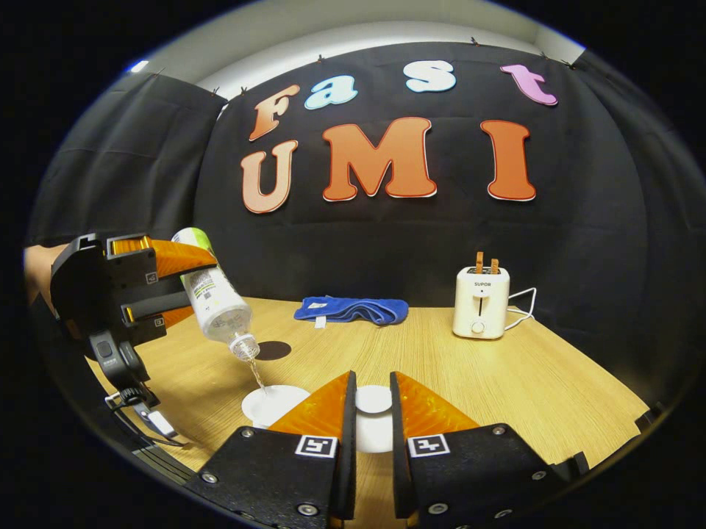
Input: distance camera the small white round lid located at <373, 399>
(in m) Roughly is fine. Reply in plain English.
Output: The depth of the small white round lid located at <373, 399> is 0.11 m.
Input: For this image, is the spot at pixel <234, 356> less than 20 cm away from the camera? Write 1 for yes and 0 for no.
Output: 0
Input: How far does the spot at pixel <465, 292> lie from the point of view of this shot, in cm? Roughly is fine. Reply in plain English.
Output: The estimated depth of the spot at pixel <465, 292> from the camera is 43 cm.
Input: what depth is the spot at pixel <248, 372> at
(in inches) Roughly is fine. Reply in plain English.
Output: The spot at pixel <248, 372> is at a depth of 13 in.
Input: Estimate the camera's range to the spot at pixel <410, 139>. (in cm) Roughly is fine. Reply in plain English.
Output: The estimated depth of the spot at pixel <410, 139> from the camera is 59 cm.
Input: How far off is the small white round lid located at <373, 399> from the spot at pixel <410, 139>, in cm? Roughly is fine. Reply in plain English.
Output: The direct distance between the spot at pixel <410, 139> and the small white round lid located at <373, 399> works out to 71 cm.
